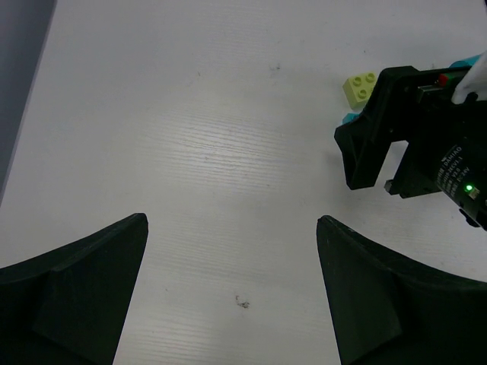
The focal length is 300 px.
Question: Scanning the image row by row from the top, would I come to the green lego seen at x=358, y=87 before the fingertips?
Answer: Yes.

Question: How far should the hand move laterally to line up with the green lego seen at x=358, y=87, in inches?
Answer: Just about 5.4 in right.

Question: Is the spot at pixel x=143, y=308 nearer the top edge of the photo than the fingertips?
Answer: No.

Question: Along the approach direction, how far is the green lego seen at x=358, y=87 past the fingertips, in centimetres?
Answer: 21.7 cm or so.

